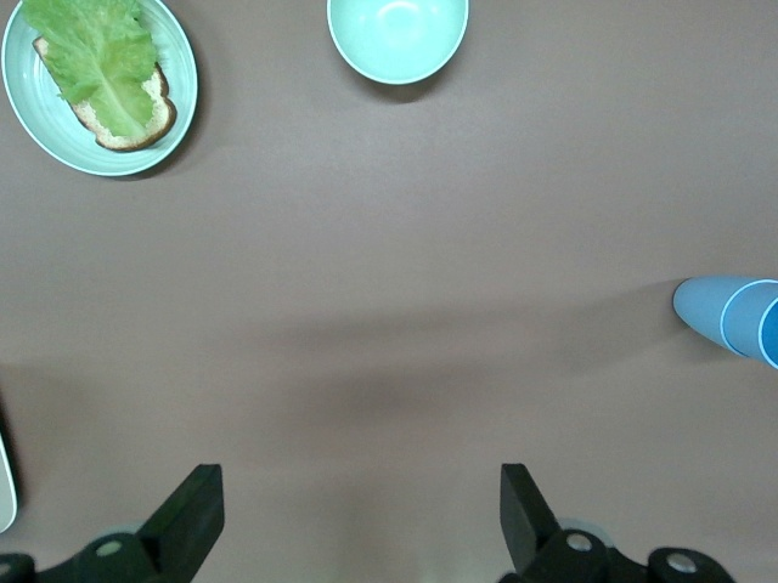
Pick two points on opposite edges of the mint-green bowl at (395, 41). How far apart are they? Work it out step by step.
Physical size ≈ 12.3 cm
Edges: (334, 42), (460, 42)
Size in the image = 460 - 334 = 126 px
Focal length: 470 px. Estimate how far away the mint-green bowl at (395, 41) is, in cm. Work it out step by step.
Distance = focal length · physical size / size in the image = 470 · 12.3 / 126 = 45.9 cm
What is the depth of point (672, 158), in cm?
52.1
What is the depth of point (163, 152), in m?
0.503
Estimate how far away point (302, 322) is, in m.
0.558
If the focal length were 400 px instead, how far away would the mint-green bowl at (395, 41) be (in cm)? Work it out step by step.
Distance = focal length · physical size / size in the image = 400 · 12.3 / 126 = 39.0 cm
